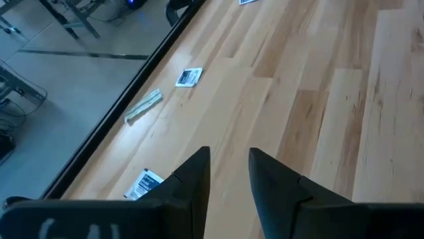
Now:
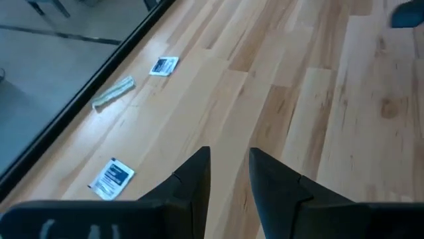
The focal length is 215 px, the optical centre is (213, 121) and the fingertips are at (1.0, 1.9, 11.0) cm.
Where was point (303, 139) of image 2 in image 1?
[335, 144]
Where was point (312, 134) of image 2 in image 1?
[345, 138]
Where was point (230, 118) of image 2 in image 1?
[257, 126]
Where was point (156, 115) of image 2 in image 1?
[183, 126]
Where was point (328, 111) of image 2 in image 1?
[361, 112]
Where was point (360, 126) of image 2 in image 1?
[399, 127]
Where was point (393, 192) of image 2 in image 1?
out of view
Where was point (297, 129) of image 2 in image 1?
[328, 134]
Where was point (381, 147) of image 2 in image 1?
out of view
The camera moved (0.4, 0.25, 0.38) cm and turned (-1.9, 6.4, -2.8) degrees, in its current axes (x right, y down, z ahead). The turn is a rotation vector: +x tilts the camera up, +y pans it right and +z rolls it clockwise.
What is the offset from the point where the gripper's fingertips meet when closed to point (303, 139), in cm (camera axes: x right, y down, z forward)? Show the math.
Match in image 1: (335, 144)
Lens distortion: small
With the camera's turn undone = (335, 144) rotated by (1.9, -6.4, 2.8) degrees = (304, 141)
Shift in y = 141 - 139 = 2 px, too small to triangulate
Estimated depth: about 27.4 cm
Right of the camera = (x - centre x) * depth / focal length = (303 - 213) * 27.4 / 215 = 11.5 cm
Down from the camera = (y - centre y) * depth / focal length = (139 - 121) * 27.4 / 215 = 2.3 cm
From the fingertips = (right, down, depth) - fingertips = (11.5, 2.3, 27.4) - (1.0, 1.9, 11.0) = (10.5, 0.4, 16.4) cm
If I closed now, would that point be between the fingertips? no
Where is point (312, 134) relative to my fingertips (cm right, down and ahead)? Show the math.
Match in image 1: (345, 138)
Lens distortion: small
With the camera's turn undone = (345, 138) rotated by (1.9, -6.4, 2.8) degrees = (313, 136)
Shift in y = 136 - 134 = 2 px, too small to triangulate
Estimated depth: about 27.5 cm
Right of the camera = (x - centre x) * depth / focal length = (312 - 213) * 27.5 / 215 = 12.7 cm
Down from the camera = (y - centre y) * depth / focal length = (134 - 121) * 27.5 / 215 = 1.7 cm
From the fingertips = (right, down, depth) - fingertips = (12.7, 1.7, 27.5) - (1.0, 1.9, 11.0) = (11.7, -0.2, 16.5) cm
If I closed now, would that point be between the fingertips? no
